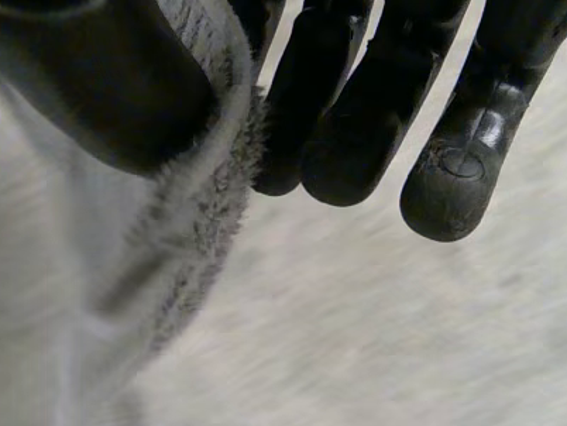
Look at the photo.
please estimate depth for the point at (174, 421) 533 mm
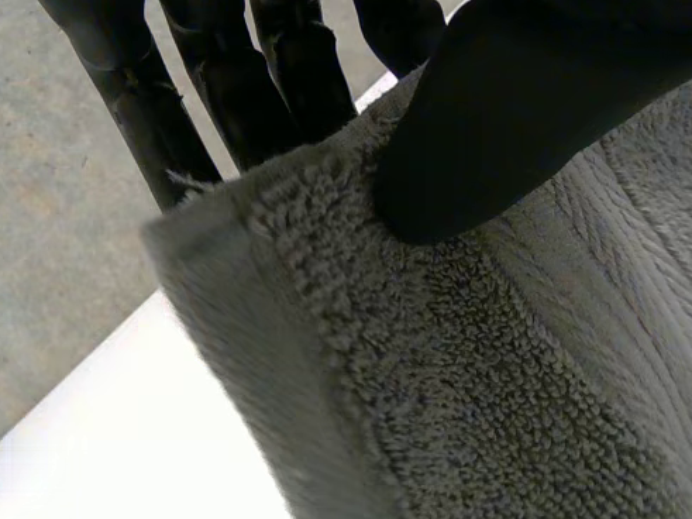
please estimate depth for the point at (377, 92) 687 mm
